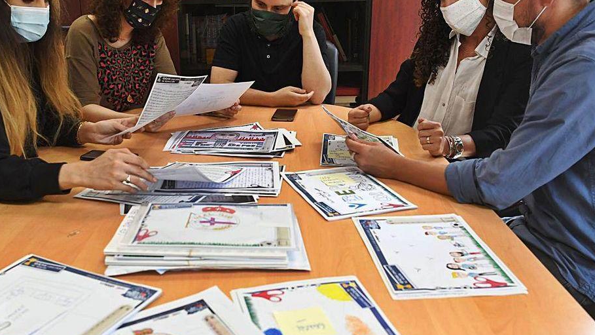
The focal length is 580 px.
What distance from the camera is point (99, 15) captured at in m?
2.19

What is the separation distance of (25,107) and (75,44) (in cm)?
77

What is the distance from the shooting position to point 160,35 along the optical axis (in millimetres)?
2387

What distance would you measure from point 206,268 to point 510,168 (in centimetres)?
67

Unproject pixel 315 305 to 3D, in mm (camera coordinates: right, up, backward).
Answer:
(27, -214, -910)

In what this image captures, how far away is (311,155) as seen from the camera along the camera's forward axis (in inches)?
67.0

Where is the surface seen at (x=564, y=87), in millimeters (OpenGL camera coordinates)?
(537, 161, -1206)

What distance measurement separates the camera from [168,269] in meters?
1.00

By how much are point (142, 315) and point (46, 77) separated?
3.53 feet

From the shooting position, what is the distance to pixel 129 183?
4.44ft

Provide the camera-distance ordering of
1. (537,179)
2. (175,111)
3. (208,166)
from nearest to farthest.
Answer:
(537,179)
(208,166)
(175,111)

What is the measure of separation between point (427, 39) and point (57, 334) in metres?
1.68

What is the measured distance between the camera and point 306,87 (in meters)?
2.45

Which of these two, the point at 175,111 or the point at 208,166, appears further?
the point at 175,111

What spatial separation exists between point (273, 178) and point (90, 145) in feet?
2.18

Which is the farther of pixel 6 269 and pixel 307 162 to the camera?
pixel 307 162

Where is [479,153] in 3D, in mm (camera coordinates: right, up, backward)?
(558, 44, -1825)

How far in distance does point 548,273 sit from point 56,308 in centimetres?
83

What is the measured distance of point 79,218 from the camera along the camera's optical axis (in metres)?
1.23

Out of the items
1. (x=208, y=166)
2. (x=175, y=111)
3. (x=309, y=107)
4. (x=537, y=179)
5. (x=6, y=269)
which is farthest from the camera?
(x=309, y=107)

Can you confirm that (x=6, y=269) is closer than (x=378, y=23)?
Yes

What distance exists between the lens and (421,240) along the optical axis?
1.15 m

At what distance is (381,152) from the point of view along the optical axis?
151 cm
